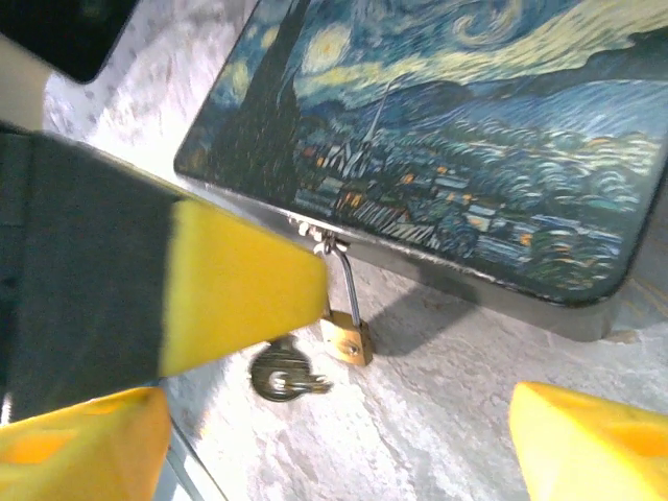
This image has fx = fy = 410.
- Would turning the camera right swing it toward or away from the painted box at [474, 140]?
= toward
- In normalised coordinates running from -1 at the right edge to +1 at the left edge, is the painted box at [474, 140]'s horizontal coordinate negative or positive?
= negative
